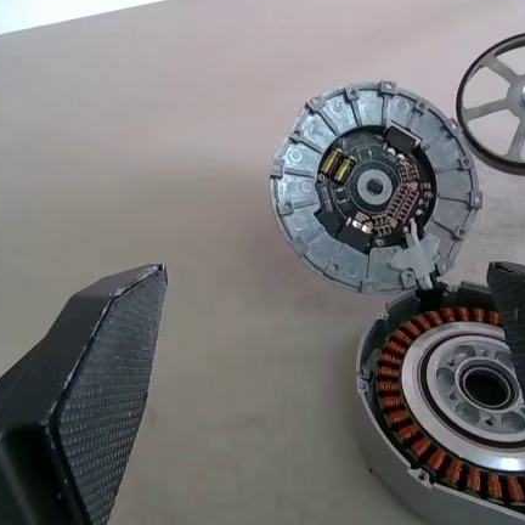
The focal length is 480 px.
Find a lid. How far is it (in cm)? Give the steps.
Location: (376, 193)
Edges: (285, 139), (464, 238)
Apparent size = sqrt((464 - 285)^2 + (238 - 139)^2) = 205 px
Actual size ≈ 8.4 cm
Distance = focal length * actual size / apparent size = 480 * 8.4 / 205 = 19.7 cm
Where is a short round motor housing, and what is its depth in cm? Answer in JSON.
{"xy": [449, 436], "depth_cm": 15.7}
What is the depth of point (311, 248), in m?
0.203
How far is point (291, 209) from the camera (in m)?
0.202
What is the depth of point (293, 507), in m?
0.155
